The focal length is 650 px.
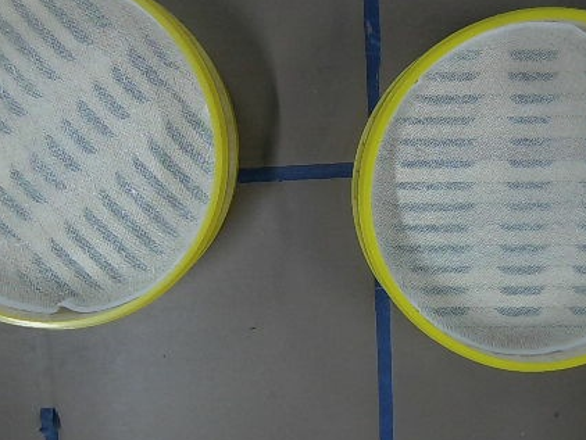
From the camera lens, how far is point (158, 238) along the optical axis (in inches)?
16.73

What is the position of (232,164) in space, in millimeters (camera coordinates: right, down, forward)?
(-38, -35, 413)

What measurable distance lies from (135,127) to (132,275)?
97 mm

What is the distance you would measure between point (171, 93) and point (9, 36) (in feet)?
0.35

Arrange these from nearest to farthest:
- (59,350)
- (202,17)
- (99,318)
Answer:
(99,318), (202,17), (59,350)

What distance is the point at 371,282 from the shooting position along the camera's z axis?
0.46 m

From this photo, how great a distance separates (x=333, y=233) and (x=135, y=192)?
0.14 metres

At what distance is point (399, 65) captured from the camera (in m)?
0.43

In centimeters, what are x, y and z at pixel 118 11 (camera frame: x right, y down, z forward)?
(-10.7, -12.8, 40.4)

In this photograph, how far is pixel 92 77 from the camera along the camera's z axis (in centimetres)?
41.3

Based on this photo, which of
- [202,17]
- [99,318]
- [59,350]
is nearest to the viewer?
[99,318]

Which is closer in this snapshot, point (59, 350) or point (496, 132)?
point (496, 132)

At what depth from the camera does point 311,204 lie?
17.65 inches

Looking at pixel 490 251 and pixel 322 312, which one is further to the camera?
pixel 322 312

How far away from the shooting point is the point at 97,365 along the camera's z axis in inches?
18.39

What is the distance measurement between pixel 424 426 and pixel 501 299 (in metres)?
0.12

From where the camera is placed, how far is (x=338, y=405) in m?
0.47

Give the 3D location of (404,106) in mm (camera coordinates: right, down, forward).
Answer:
(70, -72, 406)

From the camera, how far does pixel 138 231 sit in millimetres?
425

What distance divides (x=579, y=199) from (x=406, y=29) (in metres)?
0.16

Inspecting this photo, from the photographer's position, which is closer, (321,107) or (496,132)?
(496,132)

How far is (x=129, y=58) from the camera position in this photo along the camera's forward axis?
0.41 m

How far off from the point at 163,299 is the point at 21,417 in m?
0.14
